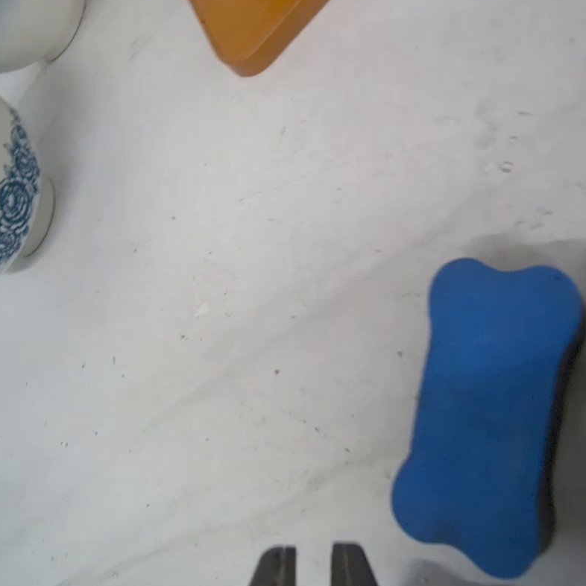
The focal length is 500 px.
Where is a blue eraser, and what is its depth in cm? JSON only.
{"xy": [472, 496], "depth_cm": 12.5}
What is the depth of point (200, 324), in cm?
21.3
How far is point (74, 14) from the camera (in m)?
0.316
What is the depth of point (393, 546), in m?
0.152
